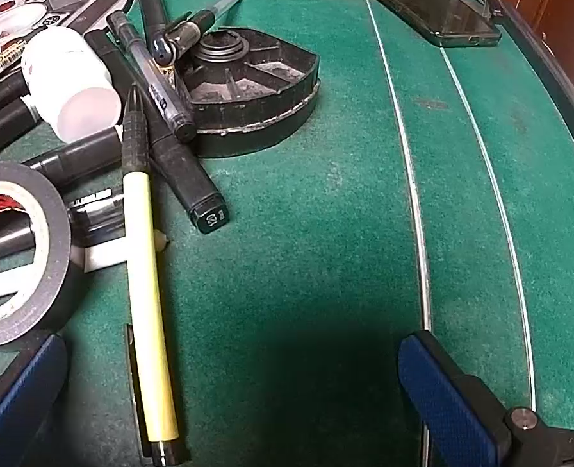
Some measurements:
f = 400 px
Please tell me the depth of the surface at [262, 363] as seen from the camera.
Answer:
Somewhere near 4.5 in.
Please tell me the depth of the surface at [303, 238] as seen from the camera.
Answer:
Somewhere near 5.5 in.
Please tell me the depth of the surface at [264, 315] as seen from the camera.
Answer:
Somewhere near 4.8 in.
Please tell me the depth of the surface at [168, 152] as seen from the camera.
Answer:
Somewhere near 5.3 in.
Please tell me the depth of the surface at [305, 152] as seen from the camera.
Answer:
Somewhere near 6.3 in.
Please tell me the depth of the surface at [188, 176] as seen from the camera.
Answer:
Somewhere near 5.1 in.
